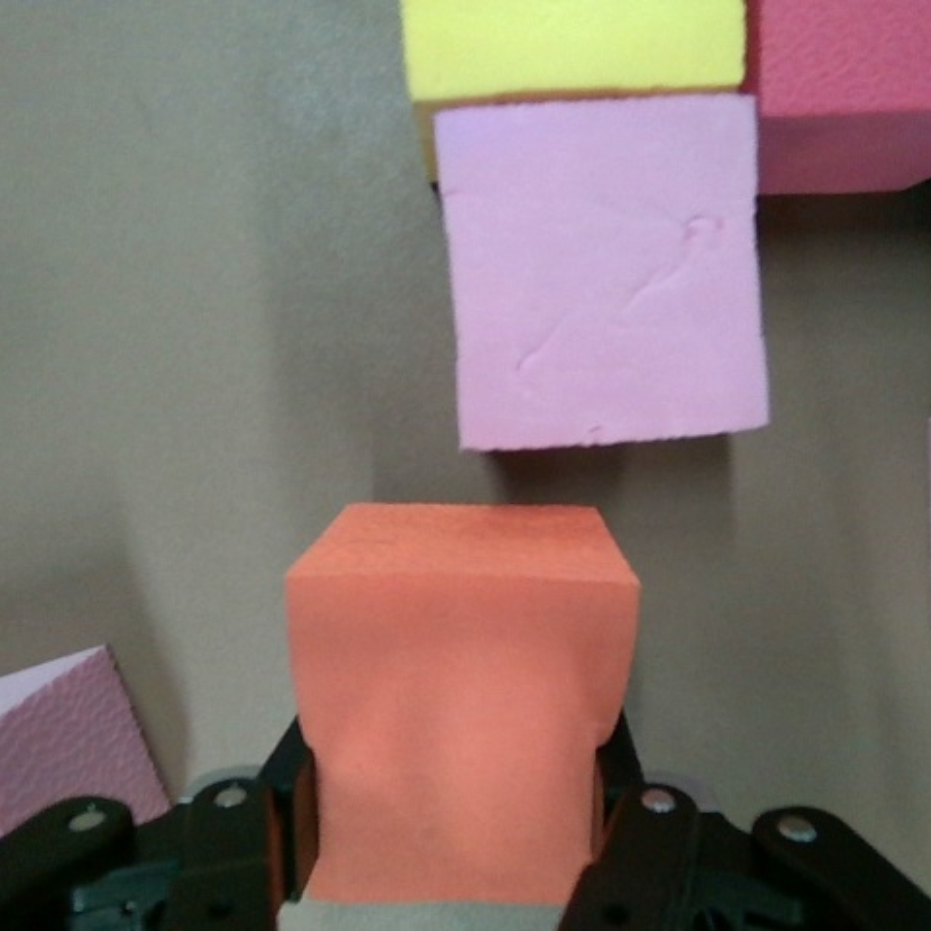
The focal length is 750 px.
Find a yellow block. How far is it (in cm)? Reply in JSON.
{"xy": [472, 49], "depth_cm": 13.7}
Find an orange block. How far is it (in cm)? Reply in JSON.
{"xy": [462, 635], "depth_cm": 12.7}
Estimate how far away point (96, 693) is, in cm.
19.6
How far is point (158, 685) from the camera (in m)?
0.210
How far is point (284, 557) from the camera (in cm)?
20.7
